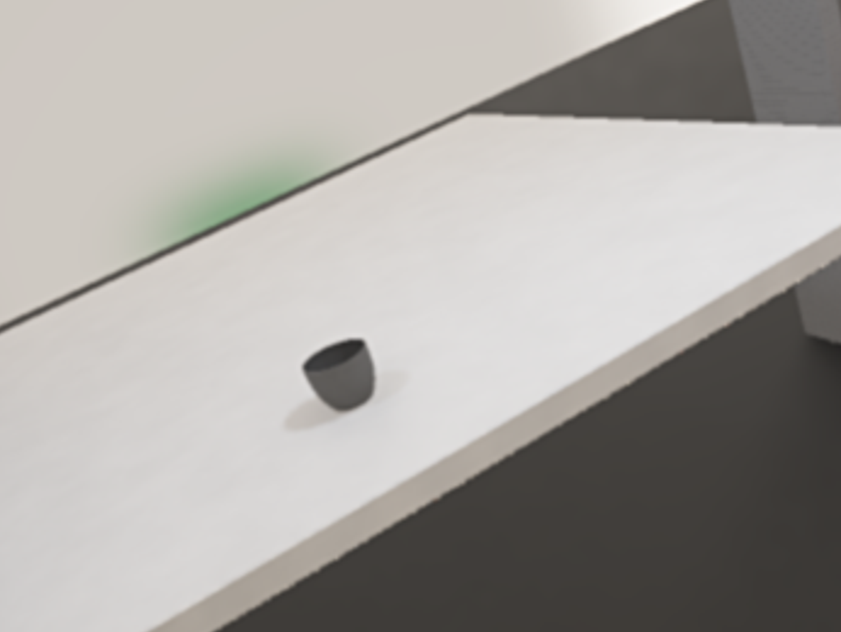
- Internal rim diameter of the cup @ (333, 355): 2.3in
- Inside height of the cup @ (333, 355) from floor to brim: 1.6in
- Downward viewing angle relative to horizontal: 20 deg
